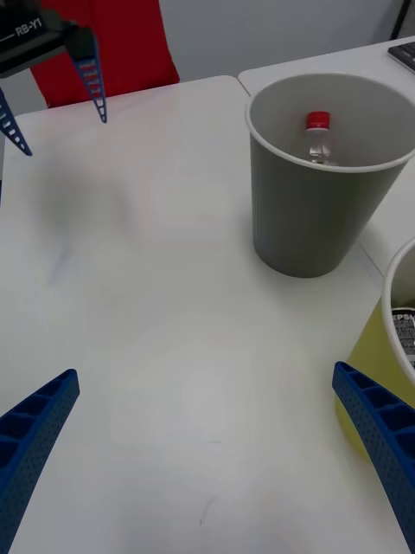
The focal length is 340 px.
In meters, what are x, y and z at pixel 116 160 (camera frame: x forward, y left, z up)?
(0.717, 0.185, 0.252)

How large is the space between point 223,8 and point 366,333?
1656mm

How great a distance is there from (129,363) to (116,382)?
0.029 metres

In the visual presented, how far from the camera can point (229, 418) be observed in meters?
0.422

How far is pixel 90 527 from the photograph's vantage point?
359 mm

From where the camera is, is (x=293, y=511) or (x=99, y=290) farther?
(x=99, y=290)

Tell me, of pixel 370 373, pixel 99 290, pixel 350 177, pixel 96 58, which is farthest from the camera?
pixel 99 290

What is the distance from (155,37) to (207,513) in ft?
3.159

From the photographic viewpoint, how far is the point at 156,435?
0.412 meters

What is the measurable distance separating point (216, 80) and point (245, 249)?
58.2cm

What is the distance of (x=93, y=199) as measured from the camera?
25.61 inches

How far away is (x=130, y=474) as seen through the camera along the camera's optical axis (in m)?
0.388

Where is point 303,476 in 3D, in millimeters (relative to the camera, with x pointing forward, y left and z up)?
(381, -114, -223)

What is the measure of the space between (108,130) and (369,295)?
655 millimetres

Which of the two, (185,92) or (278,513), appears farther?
(185,92)

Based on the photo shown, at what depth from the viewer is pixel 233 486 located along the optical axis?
0.379 metres

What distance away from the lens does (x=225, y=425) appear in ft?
1.368

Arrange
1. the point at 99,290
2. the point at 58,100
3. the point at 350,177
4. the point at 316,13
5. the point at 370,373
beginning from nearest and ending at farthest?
1. the point at 370,373
2. the point at 350,177
3. the point at 99,290
4. the point at 58,100
5. the point at 316,13

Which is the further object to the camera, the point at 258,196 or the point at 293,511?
the point at 258,196

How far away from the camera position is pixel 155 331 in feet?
1.617

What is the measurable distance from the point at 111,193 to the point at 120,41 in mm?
415

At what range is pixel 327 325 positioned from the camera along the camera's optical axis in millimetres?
487

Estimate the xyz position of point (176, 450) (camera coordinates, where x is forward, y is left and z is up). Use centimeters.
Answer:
(40.2, 3.2, -20.3)
